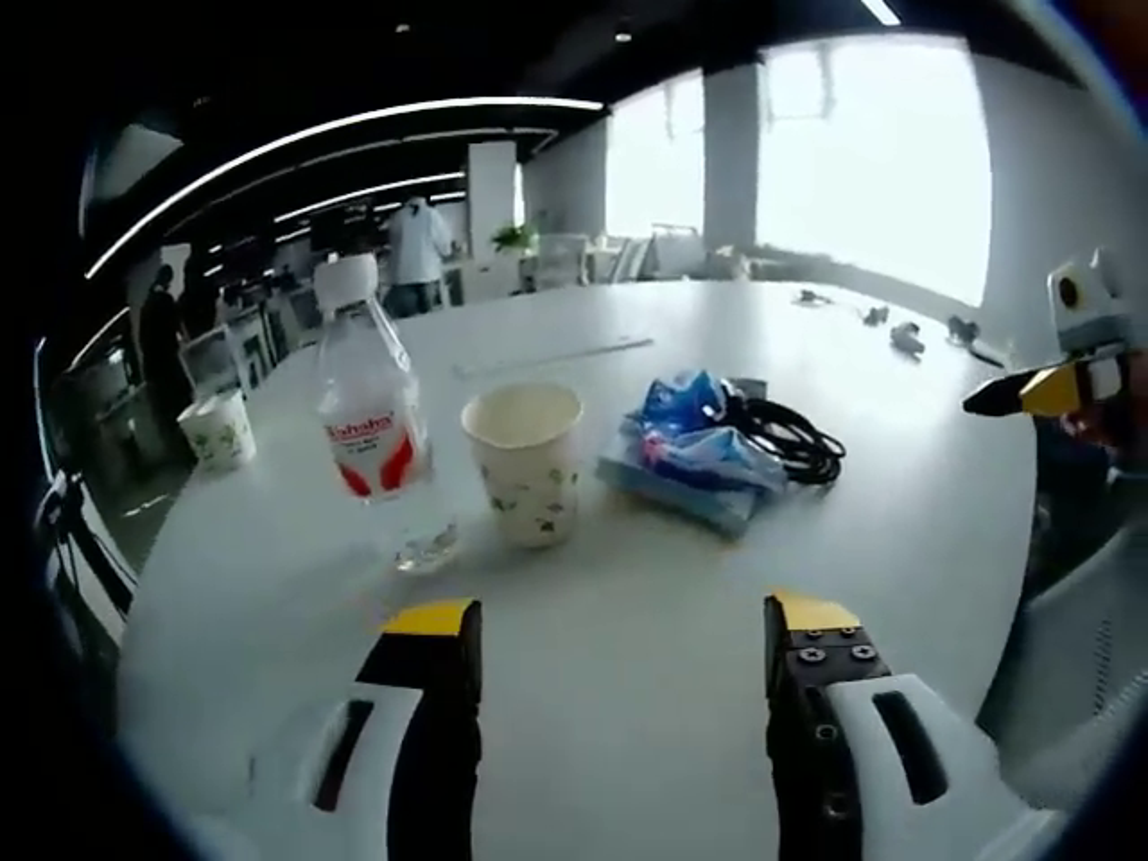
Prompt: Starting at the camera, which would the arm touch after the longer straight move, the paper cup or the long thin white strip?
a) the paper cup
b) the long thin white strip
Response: b

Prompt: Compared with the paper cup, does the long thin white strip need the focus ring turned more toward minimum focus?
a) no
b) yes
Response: a

